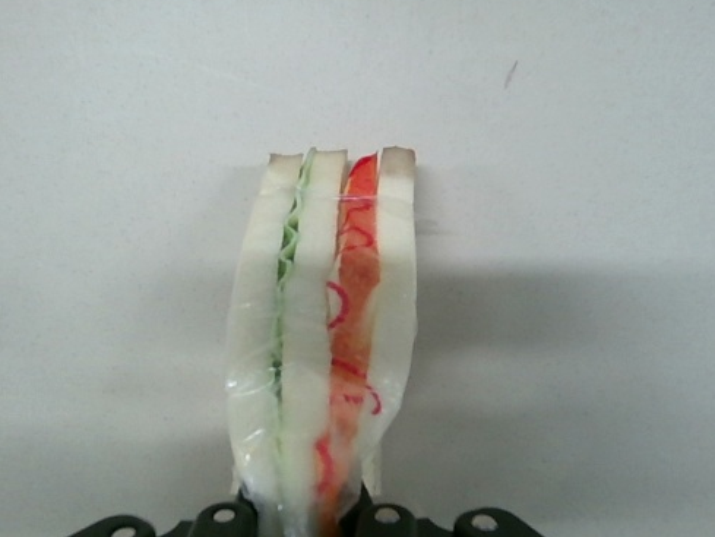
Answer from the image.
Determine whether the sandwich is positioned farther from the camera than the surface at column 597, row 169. No
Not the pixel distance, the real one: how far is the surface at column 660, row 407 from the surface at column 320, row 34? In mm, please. 192
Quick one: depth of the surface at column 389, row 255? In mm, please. 136
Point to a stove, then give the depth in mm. Not in view
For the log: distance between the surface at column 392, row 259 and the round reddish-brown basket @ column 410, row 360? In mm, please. Round reddish-brown basket not found
